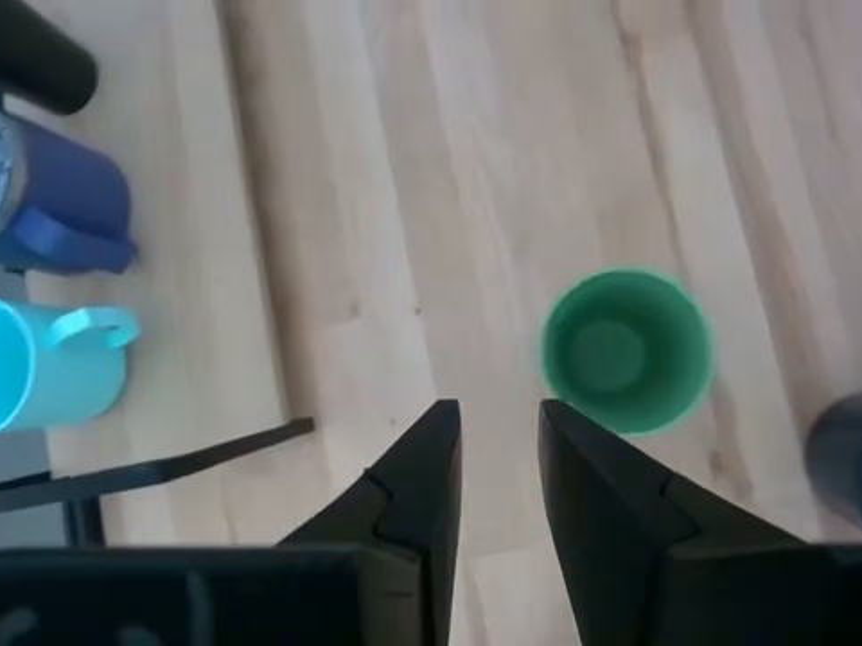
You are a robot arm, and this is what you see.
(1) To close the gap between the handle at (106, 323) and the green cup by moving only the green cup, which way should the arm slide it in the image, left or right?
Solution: left
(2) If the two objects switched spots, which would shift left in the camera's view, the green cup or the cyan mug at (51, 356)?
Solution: the green cup
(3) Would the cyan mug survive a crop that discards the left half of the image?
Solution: no
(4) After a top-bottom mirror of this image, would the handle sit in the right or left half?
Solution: left
